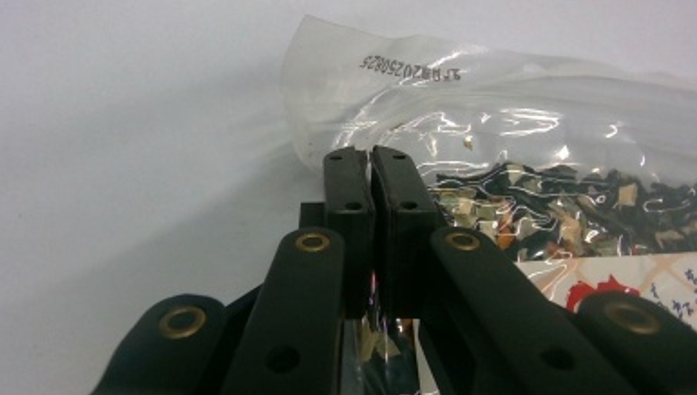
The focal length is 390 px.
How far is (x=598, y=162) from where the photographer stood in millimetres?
118

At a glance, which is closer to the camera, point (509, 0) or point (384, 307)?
point (384, 307)

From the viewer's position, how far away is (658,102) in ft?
0.500

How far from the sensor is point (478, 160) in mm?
109

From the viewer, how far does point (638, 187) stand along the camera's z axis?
4.50 inches

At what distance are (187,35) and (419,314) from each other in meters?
0.106

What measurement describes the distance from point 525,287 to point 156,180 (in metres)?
0.095

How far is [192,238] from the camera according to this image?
0.106m

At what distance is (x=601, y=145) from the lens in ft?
0.400

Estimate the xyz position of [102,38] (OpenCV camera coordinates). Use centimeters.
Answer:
(-7.4, -4.7, 11.5)

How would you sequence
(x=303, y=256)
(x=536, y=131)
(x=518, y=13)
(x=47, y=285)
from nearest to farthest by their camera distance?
(x=303, y=256) < (x=47, y=285) < (x=536, y=131) < (x=518, y=13)

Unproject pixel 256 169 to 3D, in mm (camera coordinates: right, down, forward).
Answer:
(-27, -8, 114)

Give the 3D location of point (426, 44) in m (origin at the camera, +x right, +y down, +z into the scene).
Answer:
(0.026, -0.052, 0.133)

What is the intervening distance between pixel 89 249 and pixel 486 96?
121mm

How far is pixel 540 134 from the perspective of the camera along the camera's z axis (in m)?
0.119

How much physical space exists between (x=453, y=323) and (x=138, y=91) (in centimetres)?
10.6

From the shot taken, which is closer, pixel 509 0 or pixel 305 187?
pixel 305 187

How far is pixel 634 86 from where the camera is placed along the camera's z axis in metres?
0.153

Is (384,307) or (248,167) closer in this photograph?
(384,307)

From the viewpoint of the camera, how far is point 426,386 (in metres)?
0.084

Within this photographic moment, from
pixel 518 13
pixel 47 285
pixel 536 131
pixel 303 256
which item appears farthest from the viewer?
pixel 518 13

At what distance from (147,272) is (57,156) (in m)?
0.041

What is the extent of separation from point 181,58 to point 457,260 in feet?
0.330
